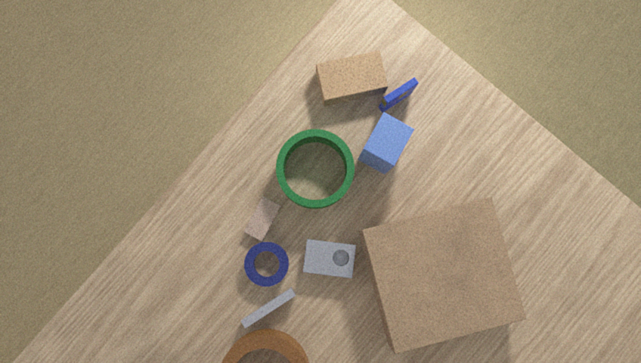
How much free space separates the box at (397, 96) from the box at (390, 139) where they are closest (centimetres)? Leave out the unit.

2

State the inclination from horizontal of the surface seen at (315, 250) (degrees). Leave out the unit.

0

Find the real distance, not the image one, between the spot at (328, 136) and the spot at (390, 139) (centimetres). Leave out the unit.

8

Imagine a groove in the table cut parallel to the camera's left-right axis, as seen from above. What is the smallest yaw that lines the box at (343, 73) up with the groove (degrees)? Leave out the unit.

13

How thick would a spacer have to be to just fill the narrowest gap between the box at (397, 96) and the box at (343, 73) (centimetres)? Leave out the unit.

1

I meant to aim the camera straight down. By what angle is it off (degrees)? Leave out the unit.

5

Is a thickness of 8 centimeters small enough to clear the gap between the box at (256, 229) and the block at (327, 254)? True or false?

False

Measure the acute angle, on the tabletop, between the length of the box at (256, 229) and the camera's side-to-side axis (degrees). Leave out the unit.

62

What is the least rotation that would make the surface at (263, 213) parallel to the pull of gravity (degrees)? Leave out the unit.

90

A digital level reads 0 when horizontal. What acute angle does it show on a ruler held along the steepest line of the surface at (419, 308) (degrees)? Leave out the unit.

0

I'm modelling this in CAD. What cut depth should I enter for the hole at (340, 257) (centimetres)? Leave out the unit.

2

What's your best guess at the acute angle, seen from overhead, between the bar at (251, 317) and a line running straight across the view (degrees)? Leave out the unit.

33

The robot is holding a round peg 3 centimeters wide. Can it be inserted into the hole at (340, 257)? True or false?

False

